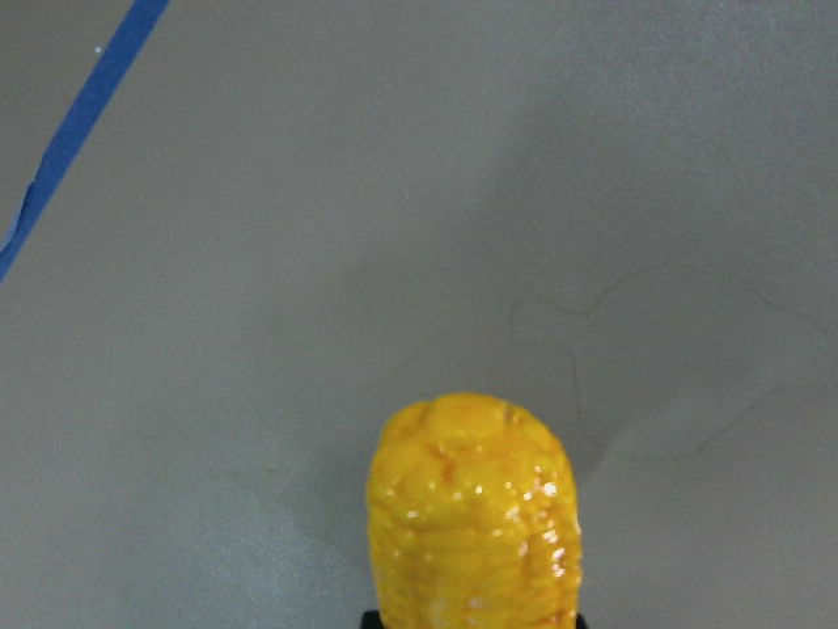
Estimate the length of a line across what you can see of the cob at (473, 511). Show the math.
Physical size ~ 4.9 cm
Endpoints: (367, 511), (578, 511)
Apparent size = 578 - 367 = 211 px
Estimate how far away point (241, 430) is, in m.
0.215
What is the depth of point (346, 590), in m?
0.221
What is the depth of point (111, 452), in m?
0.222
